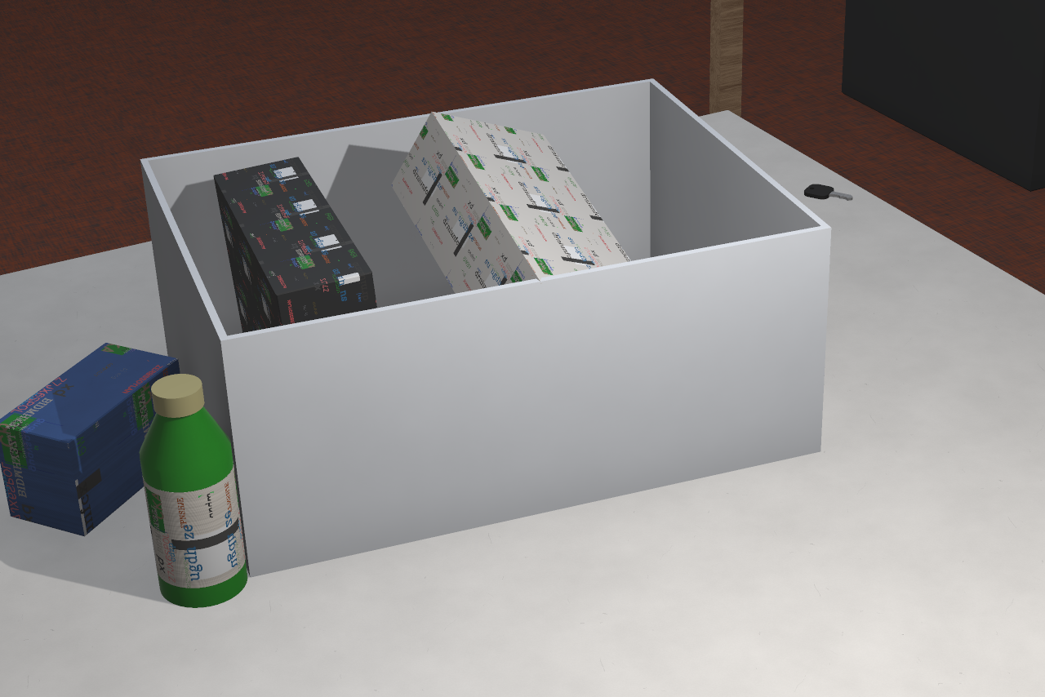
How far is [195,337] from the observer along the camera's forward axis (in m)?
1.243

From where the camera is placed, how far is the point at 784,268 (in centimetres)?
123.1

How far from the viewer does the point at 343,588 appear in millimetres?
1186

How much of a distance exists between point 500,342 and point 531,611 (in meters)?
0.167

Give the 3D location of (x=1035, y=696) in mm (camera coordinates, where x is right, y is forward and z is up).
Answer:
(290, 1072, -197)

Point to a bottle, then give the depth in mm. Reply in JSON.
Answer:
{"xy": [192, 498], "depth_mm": 1136}

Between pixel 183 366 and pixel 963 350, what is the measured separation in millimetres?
579

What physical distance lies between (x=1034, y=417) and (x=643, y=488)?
29.2cm

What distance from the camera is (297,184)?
4.346 ft

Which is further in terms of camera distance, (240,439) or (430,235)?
(430,235)

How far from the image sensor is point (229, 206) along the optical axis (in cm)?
130.6

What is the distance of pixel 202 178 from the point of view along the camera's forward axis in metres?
1.387

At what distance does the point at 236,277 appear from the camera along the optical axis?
1.366m

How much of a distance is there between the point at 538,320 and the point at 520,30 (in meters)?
3.120

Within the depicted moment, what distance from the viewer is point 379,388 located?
1.170m

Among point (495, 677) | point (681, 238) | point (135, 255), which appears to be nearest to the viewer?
point (495, 677)

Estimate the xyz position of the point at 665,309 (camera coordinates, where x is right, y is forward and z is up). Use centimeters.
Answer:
(9.2, 121.4, 2.5)

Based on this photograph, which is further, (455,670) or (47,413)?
(47,413)
